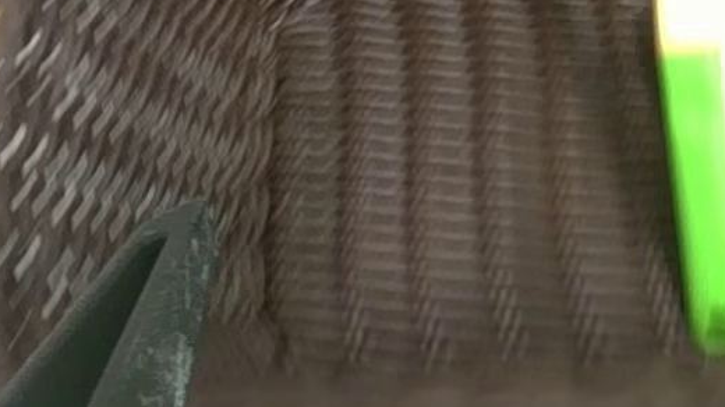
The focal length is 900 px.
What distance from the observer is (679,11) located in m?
0.205

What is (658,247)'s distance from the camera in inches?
9.58

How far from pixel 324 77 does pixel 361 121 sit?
2.1 cm

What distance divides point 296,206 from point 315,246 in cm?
1.4

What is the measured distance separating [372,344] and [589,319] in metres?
0.061

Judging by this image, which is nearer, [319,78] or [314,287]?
[314,287]

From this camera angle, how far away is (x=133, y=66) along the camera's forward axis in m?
0.239

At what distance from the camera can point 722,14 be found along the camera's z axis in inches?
9.31

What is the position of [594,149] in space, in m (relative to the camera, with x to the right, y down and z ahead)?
(0.069, -0.016, 0.261)

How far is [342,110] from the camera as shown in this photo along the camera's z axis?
285mm

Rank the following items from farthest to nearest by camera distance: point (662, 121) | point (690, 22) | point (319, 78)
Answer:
point (319, 78) → point (662, 121) → point (690, 22)

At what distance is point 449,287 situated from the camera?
0.254 metres

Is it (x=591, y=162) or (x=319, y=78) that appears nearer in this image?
(x=591, y=162)

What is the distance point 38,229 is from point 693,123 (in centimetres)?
14.8

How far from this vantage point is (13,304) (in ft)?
0.600

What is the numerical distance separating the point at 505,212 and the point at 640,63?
6.3cm

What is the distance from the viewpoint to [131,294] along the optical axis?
105 millimetres

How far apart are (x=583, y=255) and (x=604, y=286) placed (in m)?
0.011

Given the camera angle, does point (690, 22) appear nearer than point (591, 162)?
Yes

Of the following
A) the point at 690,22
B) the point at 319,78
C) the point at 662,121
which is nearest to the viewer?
the point at 690,22

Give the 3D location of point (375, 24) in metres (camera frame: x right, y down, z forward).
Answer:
(0.005, -0.058, 0.296)

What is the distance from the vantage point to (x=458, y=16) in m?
0.291

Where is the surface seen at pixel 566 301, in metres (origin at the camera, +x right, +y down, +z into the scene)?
(0.057, 0.027, 0.245)
